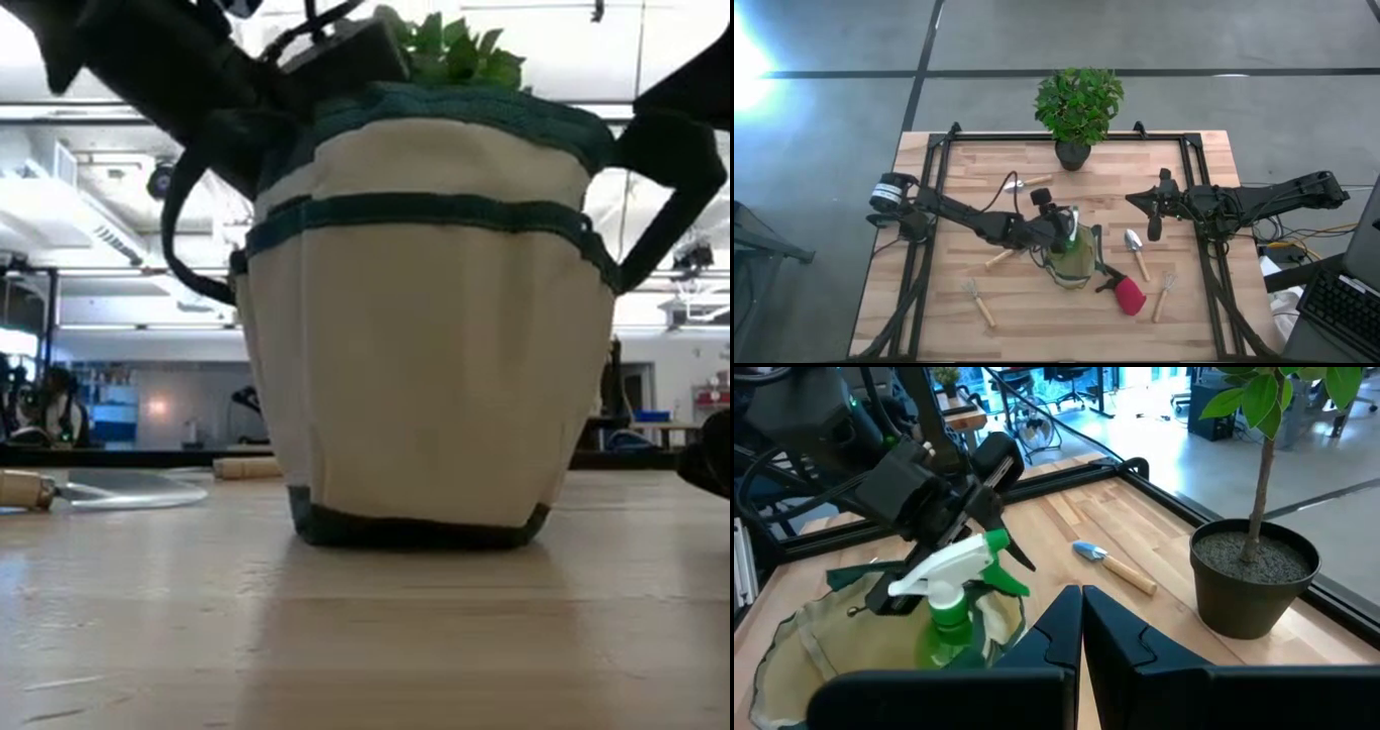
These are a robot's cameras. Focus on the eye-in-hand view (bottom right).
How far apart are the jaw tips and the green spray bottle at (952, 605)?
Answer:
7.4 inches
